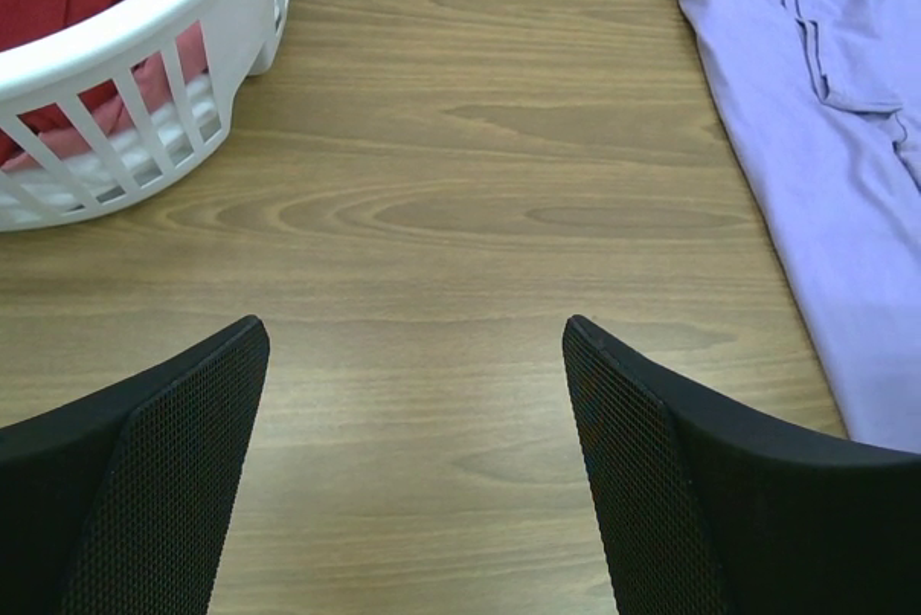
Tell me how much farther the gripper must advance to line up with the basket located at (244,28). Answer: 7.7 inches.
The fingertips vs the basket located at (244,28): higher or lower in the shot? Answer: Lower.
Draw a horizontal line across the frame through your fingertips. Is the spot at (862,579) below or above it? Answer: Below.
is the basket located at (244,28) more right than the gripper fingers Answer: No.
